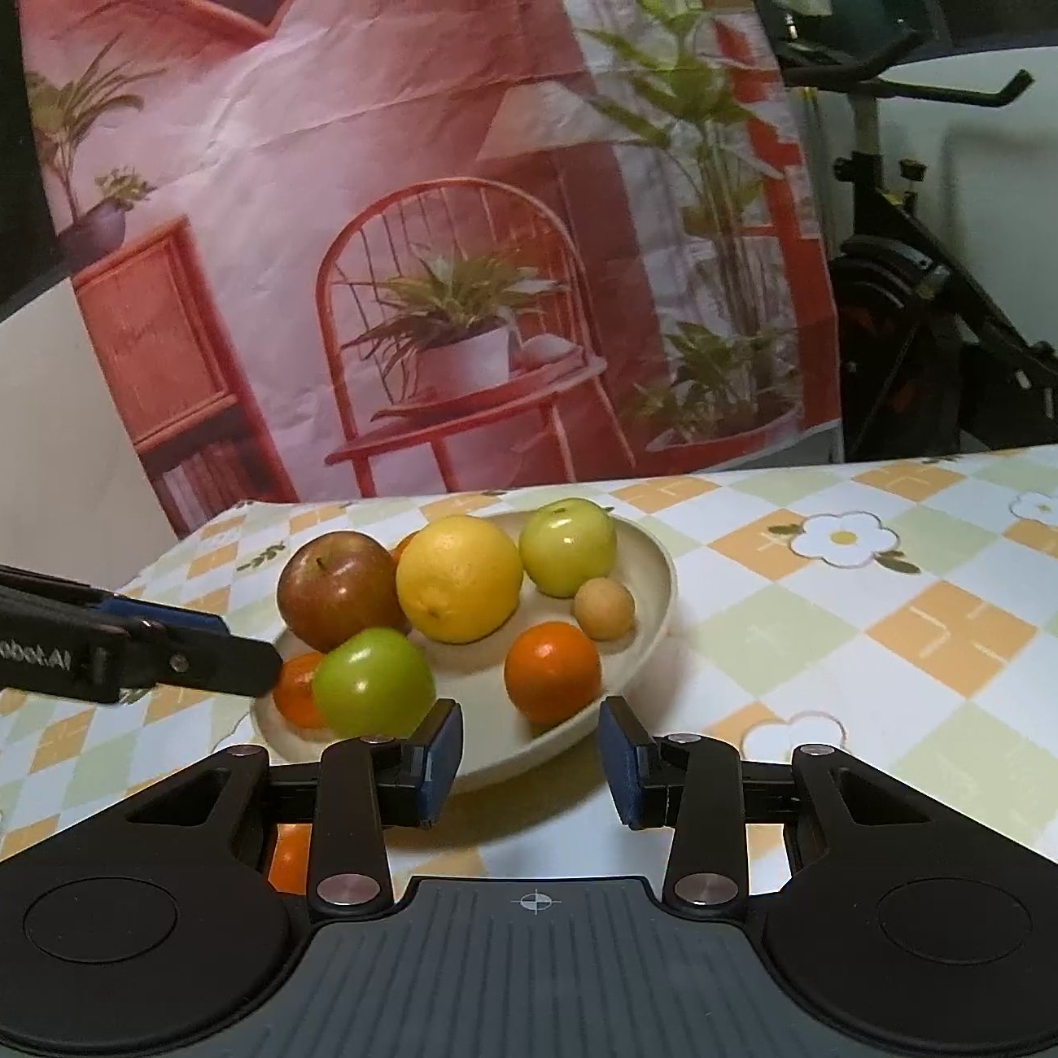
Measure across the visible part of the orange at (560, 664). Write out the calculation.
Real size ≈ 3.4 cm
Edges: (510, 698), (592, 644)
Size in the image = √((592 - 510)² + (698 - 644)²) = 98 px
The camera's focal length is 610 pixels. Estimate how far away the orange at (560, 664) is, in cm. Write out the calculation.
Depth = focal length · real size / size in the image = 610 · 3.4 / 98 = 21.2 cm
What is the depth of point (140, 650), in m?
0.14
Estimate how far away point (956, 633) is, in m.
0.20
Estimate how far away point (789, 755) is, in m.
0.18
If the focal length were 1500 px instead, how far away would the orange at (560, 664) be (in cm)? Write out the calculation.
Depth = focal length · real size / size in the image = 1500 · 3.4 / 98 = 52.0 cm
